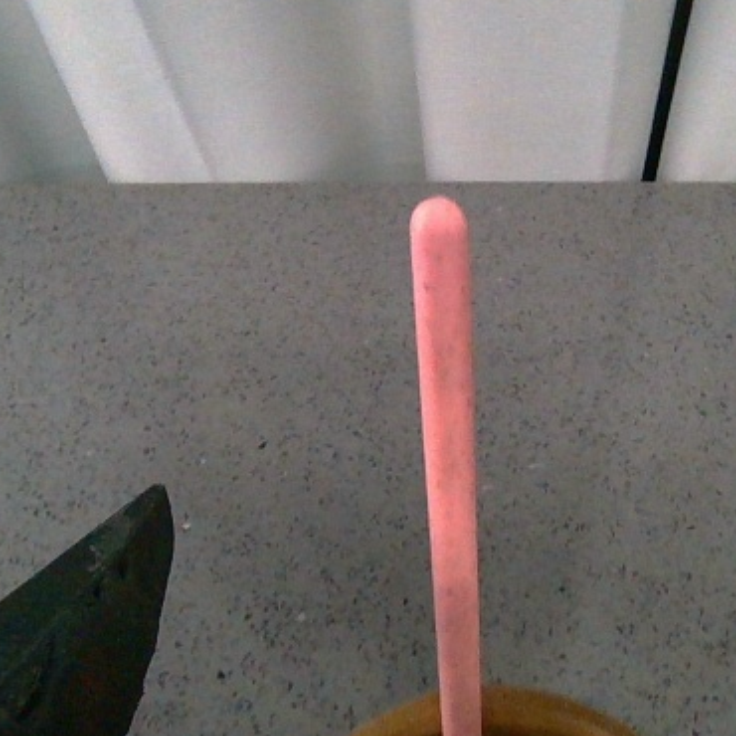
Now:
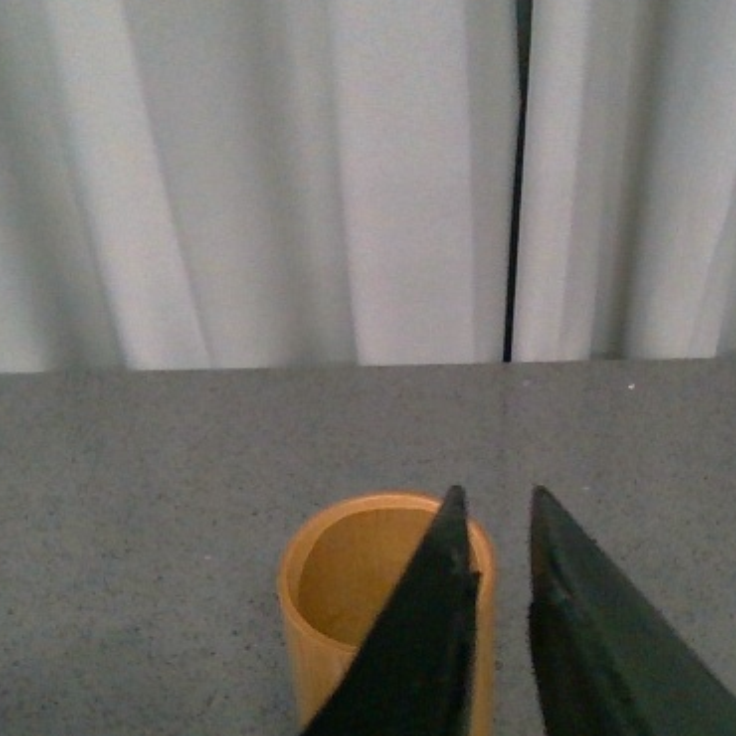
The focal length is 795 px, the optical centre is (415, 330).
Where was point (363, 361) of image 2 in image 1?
[434, 176]
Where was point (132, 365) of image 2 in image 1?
[104, 177]
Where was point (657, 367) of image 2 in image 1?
out of view
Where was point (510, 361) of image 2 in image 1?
[655, 179]
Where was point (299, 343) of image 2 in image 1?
[338, 141]
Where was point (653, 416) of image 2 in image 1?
out of view
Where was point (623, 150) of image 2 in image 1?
out of view
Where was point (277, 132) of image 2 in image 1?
out of view
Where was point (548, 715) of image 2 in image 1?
on the gripper
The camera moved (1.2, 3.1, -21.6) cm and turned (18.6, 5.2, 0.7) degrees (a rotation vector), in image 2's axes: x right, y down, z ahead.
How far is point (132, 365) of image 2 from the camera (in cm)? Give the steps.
Match in image 1: (104, 177)
Lens distortion: small
Without the rotation = (104, 177) rotated by (-18.6, -5.2, -0.7) degrees = (20, 441)
Parallax in x = 20 - 132 = -112 px
Pixels from centre = 20 - 415 = -395 px
Depth = (focal length × move right - pixels from centre × move ahead) / parallax = (795 × 1.2 - (-395) × (-21.6)) / (-112) = (954 - 8532) / (-112) = -7578 / (-112) = 67.7 cm
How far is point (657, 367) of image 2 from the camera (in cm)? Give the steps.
Match in image 1: out of view, so can't triangulate
Depth by eye ≈ 64.4 cm
